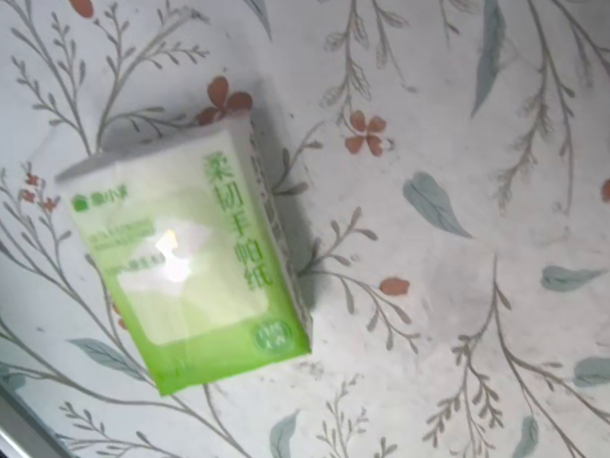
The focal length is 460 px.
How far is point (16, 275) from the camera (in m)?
0.164
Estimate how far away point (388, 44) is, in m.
0.148
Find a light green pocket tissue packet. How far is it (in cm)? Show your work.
Position in the image: (174, 219)
Edge pixels: (150, 144), (222, 377)
Size in pixels = √((222 - 150)² + (377 - 144)²) = 244 px
Physical size ≈ 7.1 cm
Distance = focal length × physical size / size in pixels = 460 × 7.1 / 244 = 13.4 cm
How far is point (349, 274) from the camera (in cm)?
17.2
